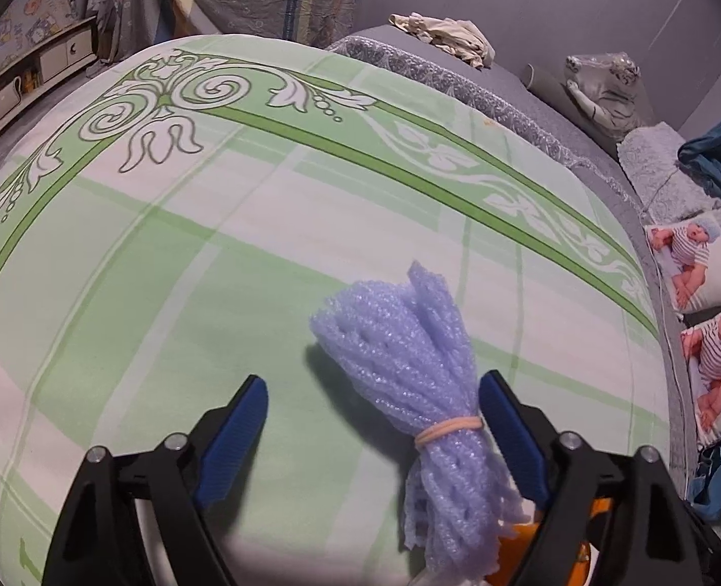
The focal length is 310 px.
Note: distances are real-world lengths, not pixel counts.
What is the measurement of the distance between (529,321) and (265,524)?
177 mm

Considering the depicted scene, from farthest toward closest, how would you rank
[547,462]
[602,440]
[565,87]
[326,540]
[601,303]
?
[565,87] → [601,303] → [602,440] → [326,540] → [547,462]

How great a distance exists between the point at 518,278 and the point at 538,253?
0.04 metres

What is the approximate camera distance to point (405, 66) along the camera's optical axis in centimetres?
82.8

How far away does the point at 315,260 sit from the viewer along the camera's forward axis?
0.15m

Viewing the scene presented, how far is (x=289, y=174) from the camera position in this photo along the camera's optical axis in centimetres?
17.5

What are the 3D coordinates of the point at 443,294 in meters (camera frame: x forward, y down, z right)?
(0.125, 0.001, 0.034)

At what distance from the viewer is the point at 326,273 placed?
0.15 m

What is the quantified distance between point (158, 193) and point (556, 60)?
6.887 feet

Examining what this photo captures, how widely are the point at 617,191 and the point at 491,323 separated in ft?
4.01

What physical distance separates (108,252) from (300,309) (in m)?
0.11

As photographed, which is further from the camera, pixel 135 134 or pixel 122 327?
pixel 135 134

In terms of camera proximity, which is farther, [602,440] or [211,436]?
[602,440]

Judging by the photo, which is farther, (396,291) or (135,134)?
(135,134)

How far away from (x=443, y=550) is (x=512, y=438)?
5.0cm

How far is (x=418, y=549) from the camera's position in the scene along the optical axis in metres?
0.10

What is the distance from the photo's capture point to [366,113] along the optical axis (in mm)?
229

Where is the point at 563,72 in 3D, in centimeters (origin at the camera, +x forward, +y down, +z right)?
(121.1, -133.1, 119.3)

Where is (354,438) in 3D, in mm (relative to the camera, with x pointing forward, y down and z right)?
(118, 59, -3)

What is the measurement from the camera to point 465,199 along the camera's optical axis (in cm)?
21.1

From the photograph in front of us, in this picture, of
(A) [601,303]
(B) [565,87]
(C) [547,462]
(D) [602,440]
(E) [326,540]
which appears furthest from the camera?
(B) [565,87]

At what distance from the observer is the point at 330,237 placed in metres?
0.16

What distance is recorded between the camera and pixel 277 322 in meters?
0.13
